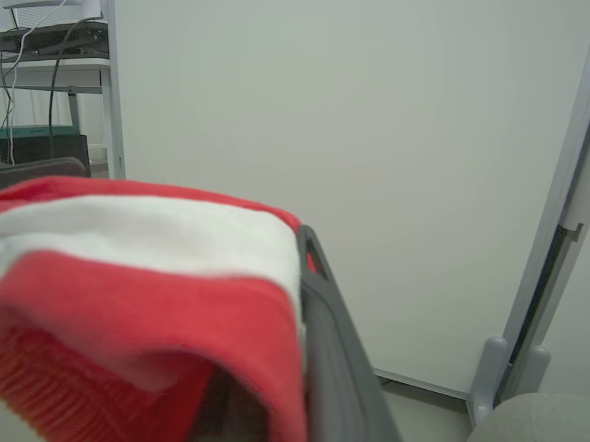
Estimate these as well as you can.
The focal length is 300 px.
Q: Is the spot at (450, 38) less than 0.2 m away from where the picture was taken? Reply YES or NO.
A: NO
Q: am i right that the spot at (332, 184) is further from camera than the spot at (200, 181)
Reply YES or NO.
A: NO
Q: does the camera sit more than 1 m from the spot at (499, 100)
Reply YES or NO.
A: NO
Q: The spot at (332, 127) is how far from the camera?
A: The spot at (332, 127) appears at a camera distance of 0.597 m.
